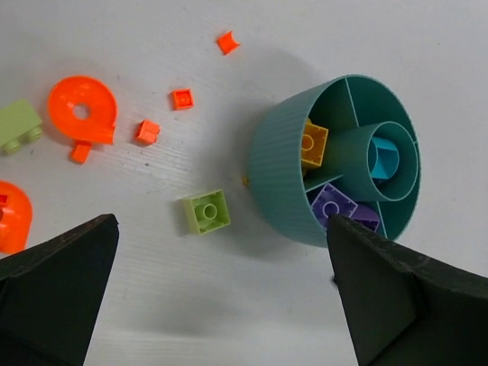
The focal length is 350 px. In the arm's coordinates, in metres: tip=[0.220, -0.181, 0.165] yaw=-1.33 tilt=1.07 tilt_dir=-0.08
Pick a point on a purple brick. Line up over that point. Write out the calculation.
Purple brick: at (330, 201)
Where the gripper would land: (127, 219)
Gap right in the picture ≈ 0.134 m
Gap up in the picture ≈ 0.013 m
Picture right, in the arm's axes = (cos(yaw), sin(yaw)) = (cos(-1.33), sin(-1.33)) = (0.238, -0.971)
Picture up, in the arm's axes = (-sin(yaw), cos(yaw)) = (0.971, 0.238)
Move = gap right × picture right + gap up × picture up = 0.134 × (0.238, -0.971) + 0.013 × (0.971, 0.238) = (0.045, -0.127) m
Goal = tip + move = (0.220, -0.181) + (0.045, -0.127) = (0.265, -0.308) m
Distance to move = √(0.045² + (-0.127)²) = 0.135 m
Lined up already (within 0.02 m)? 0.135 ≥ 0.02, so no
